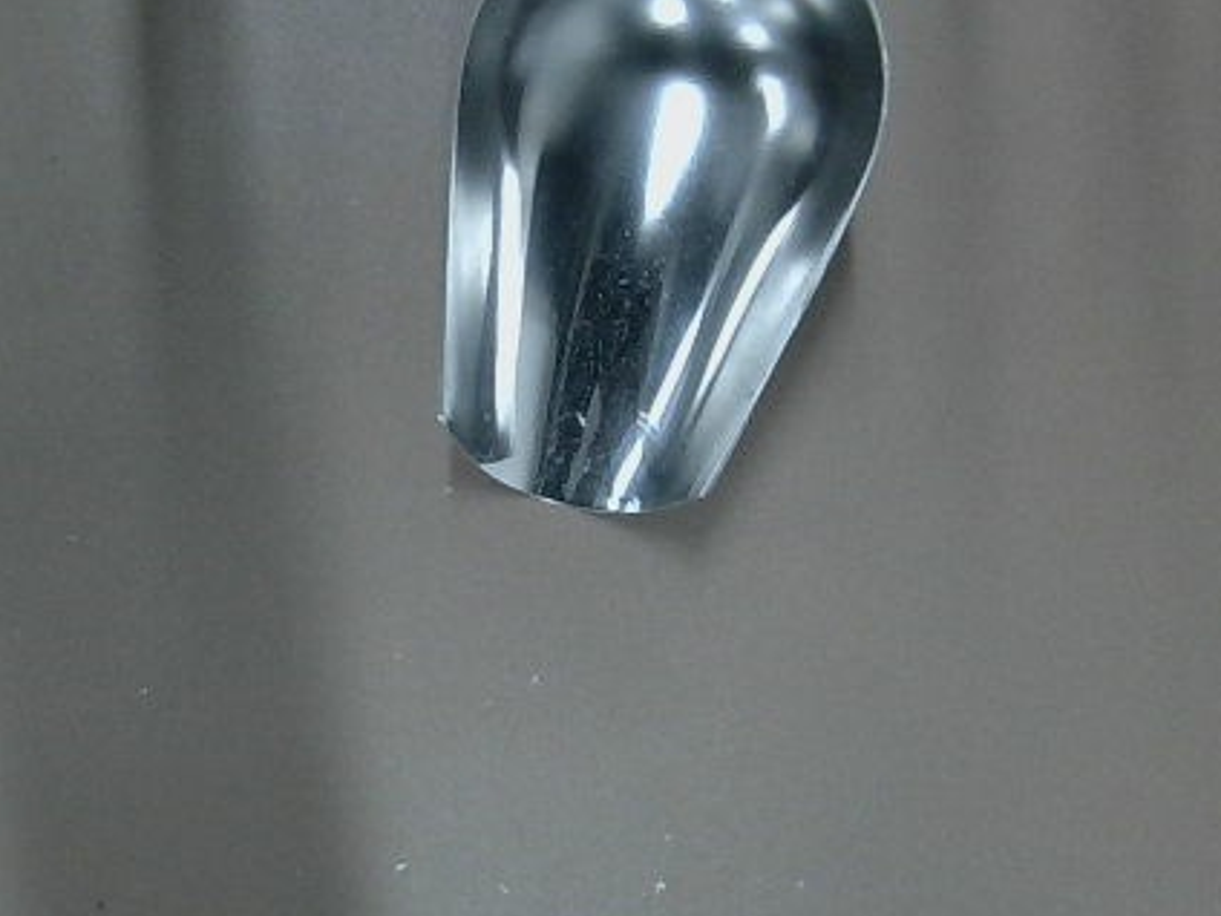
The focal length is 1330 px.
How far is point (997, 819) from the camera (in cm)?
34.2
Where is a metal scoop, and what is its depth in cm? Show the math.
Pixel: (672, 93)
Edges: (457, 152), (859, 187)
Size in the image = sqrt((859 - 457)^2 + (187 - 152)^2) = 404 px
True size ≈ 9.2 cm
Depth = focal length * true size / size in the image = 1330 * 9.2 / 404 = 30.3 cm
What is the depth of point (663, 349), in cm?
31.7
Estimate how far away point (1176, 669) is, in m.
0.34
